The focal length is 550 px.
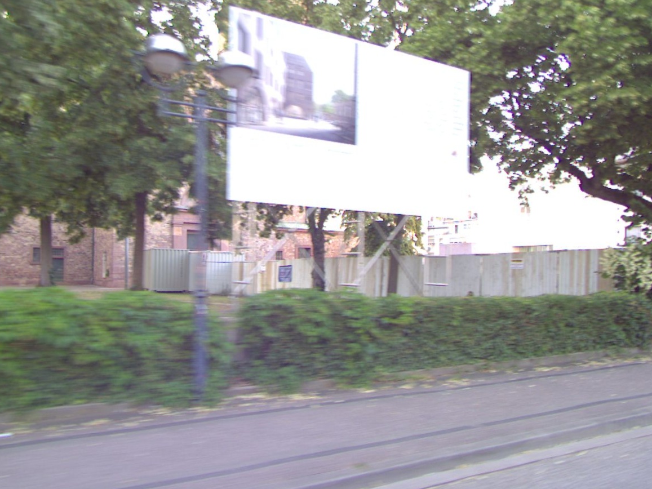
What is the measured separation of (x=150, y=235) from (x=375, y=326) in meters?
41.7

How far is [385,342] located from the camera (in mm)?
7720

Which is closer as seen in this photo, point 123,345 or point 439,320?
point 123,345

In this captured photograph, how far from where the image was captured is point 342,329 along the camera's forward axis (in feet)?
23.9

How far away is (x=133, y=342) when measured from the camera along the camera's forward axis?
5498 mm

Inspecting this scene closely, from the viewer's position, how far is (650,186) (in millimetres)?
13971

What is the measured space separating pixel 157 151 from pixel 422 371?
8.23 m

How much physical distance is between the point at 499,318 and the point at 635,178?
7.29 m

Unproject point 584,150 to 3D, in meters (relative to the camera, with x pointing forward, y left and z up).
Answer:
(14.39, -6.20, 2.18)

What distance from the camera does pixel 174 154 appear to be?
13.5 m

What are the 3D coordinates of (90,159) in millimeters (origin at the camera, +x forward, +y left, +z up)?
(13146, 5786, 2016)

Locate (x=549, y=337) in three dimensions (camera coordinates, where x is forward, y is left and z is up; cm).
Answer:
(989, -375, -153)

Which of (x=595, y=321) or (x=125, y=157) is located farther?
(x=125, y=157)

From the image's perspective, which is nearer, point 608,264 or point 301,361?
point 301,361

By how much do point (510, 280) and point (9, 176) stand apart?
47.1 ft

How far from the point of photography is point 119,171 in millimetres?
12189

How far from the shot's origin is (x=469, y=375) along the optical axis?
25.9ft

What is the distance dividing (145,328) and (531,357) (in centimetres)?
654

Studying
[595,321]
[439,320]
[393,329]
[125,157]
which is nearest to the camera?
[393,329]

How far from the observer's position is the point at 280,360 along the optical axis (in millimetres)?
6799

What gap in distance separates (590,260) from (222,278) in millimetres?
21215

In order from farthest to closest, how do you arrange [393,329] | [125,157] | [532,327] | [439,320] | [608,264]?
[608,264] → [125,157] → [532,327] → [439,320] → [393,329]

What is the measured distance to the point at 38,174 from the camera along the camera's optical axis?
471 inches
